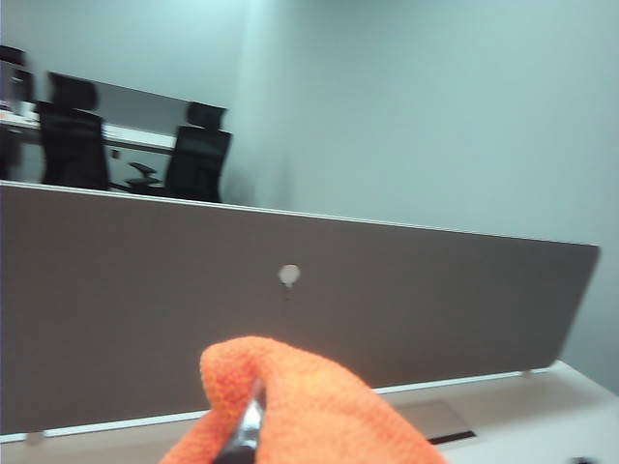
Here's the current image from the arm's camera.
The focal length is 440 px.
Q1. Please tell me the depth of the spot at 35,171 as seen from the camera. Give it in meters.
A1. It's 3.096 meters away.

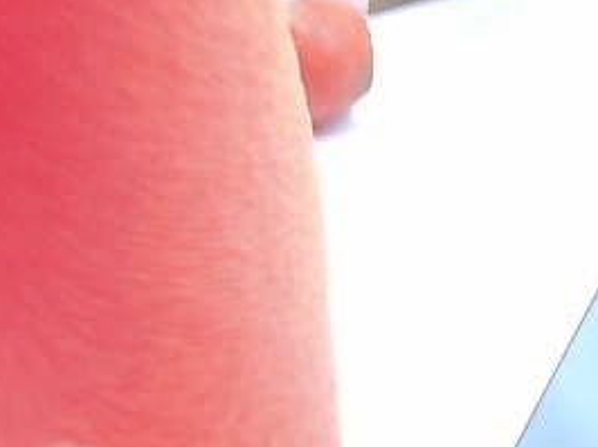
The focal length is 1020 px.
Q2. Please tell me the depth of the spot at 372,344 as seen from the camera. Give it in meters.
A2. It's 0.495 meters away.

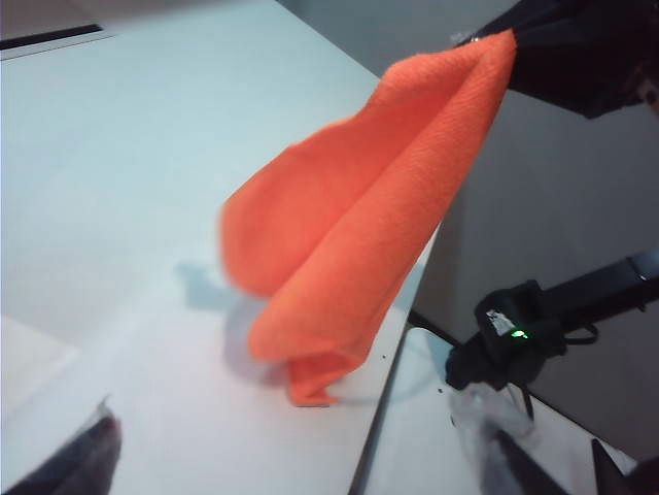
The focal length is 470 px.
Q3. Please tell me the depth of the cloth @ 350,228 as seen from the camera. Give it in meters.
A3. It's 0.267 meters away.

